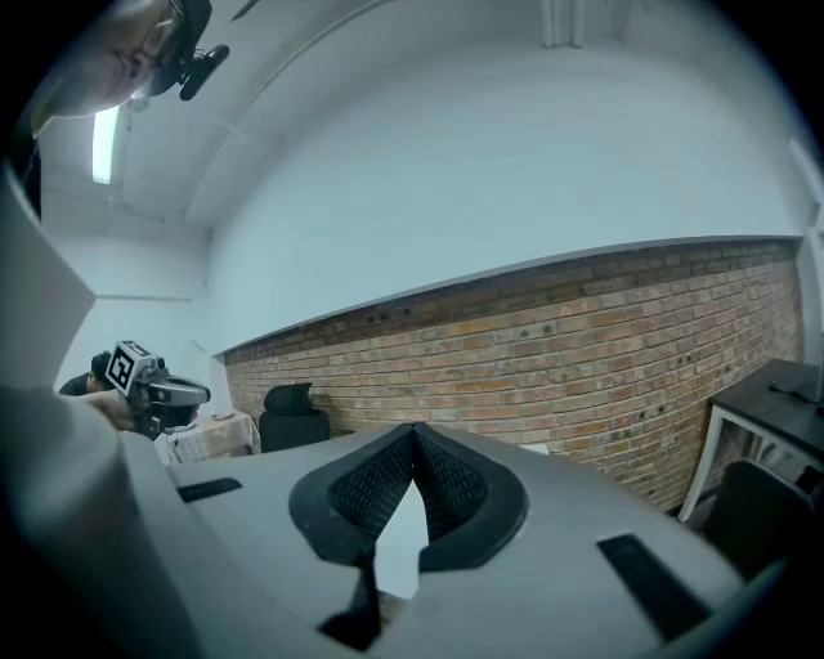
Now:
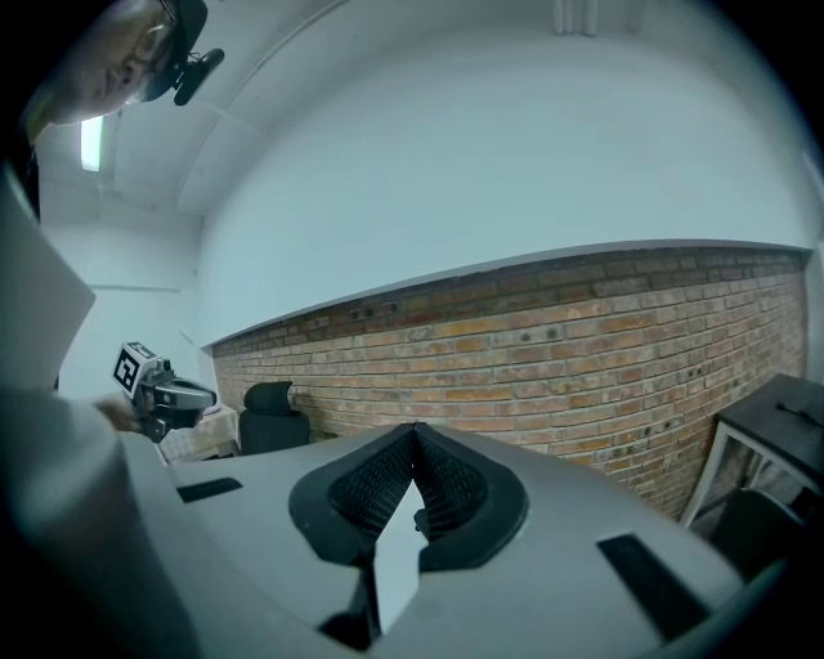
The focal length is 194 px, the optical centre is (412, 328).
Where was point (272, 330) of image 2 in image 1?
[288, 336]
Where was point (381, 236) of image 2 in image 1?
[395, 249]
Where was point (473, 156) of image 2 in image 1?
[473, 176]
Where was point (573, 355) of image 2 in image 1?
[567, 348]
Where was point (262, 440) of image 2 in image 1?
[280, 440]
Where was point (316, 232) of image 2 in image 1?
[333, 245]
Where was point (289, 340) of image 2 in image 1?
[306, 344]
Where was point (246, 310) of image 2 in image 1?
[264, 318]
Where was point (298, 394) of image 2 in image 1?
[315, 395]
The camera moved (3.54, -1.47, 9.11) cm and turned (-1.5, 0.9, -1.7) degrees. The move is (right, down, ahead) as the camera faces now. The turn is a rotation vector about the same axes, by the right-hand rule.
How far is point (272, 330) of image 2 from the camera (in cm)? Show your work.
Match in image 1: (288, 336)
Lens distortion: too large to triangulate
Depth ≈ 109.7 cm
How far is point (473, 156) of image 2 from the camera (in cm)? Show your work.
Match in image 1: (473, 176)
Lens distortion: too large to triangulate
Depth ≈ 47.8 cm
